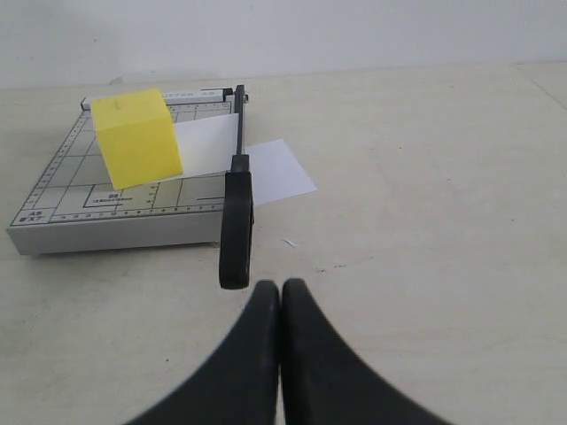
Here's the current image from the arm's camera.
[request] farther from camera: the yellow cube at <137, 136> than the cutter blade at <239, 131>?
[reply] no
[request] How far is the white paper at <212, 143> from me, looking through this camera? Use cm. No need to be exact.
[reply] That's 44 centimeters.
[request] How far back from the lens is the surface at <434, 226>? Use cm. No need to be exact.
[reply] 38 centimeters from the camera.
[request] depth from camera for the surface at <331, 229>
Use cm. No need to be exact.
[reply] 39 centimeters or so.
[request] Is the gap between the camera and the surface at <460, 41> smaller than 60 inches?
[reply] yes
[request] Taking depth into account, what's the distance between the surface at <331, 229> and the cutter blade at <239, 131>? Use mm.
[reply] Approximately 144 millimeters.
